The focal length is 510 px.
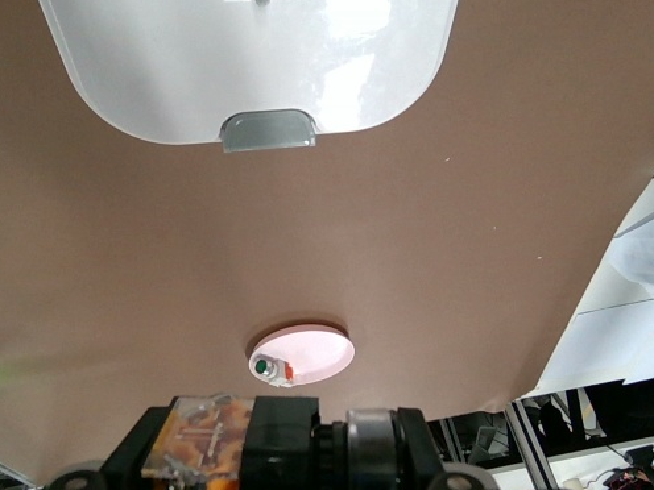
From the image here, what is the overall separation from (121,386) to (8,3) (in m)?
0.662

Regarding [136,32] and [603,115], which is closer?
[136,32]

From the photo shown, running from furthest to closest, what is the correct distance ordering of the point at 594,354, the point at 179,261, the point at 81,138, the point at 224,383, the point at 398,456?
the point at 594,354 → the point at 224,383 → the point at 179,261 → the point at 81,138 → the point at 398,456

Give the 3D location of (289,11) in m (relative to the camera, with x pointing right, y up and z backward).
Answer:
(-0.021, 0.133, -0.291)

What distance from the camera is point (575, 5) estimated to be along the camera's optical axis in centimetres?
48.9

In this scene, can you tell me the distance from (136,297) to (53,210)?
0.602 ft

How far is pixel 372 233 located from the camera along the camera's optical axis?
27.12 inches

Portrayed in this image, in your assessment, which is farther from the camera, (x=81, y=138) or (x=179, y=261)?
(x=179, y=261)

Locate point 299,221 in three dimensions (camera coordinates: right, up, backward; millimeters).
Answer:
(-34, 29, -646)

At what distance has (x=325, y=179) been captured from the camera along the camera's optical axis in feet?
1.973

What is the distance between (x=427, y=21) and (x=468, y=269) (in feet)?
1.752

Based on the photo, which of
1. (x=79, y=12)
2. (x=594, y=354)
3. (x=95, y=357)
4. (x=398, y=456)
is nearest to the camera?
(x=398, y=456)

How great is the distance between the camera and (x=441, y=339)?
3.108 feet

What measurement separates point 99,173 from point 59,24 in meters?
0.285

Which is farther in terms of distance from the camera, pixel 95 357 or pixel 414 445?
pixel 95 357

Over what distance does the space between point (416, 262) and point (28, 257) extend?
515 mm

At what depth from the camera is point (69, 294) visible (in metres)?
0.675

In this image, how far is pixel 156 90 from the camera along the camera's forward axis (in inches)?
12.25

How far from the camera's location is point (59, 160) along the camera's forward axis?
51.6 cm

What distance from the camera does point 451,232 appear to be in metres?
0.715

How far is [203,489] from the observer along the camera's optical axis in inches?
4.66

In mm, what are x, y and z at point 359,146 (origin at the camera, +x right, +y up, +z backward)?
(36, 109, -572)

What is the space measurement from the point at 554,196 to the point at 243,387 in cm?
63.4
